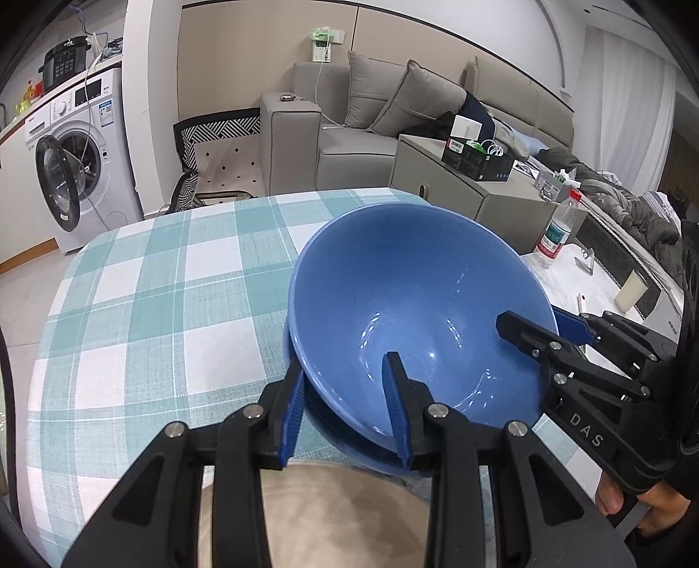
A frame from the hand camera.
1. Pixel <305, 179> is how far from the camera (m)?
0.982 metres
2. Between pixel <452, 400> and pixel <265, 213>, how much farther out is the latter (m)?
0.228 metres
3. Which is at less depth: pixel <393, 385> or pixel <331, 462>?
Pixel <393, 385>
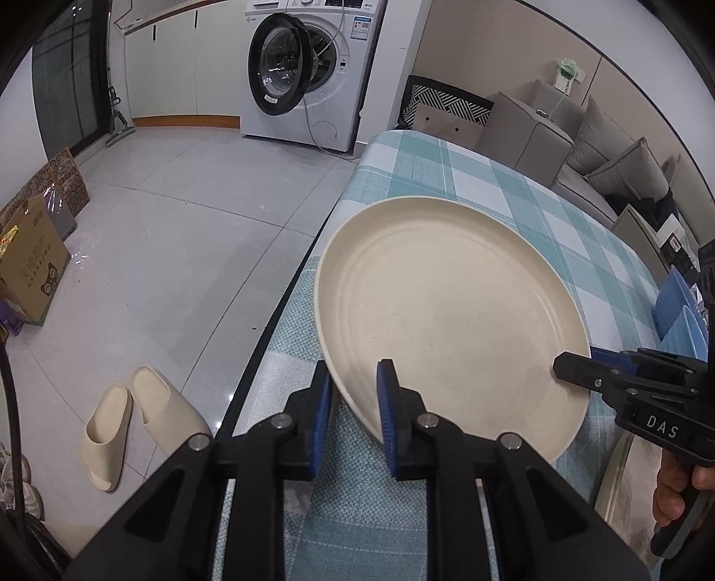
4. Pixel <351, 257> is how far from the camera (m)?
0.166 metres
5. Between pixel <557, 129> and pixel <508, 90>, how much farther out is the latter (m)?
0.387 metres
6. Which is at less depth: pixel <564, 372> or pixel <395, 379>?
Pixel <395, 379>
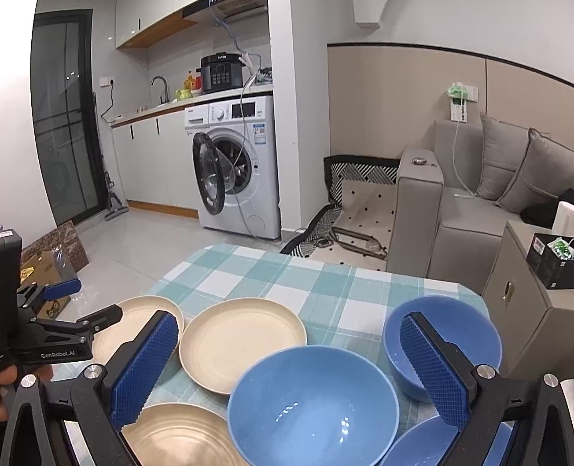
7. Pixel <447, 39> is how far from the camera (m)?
1.114 metres
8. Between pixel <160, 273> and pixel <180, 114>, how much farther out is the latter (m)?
0.234 metres
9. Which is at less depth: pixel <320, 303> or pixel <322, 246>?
Pixel <320, 303>
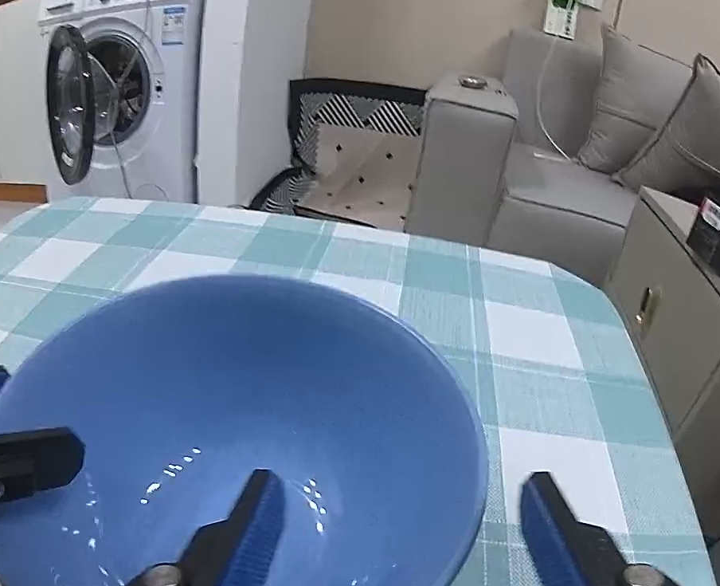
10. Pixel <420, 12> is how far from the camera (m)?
1.482 metres
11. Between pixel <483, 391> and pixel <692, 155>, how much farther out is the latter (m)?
0.684 metres
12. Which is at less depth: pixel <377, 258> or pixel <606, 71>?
Pixel <377, 258>
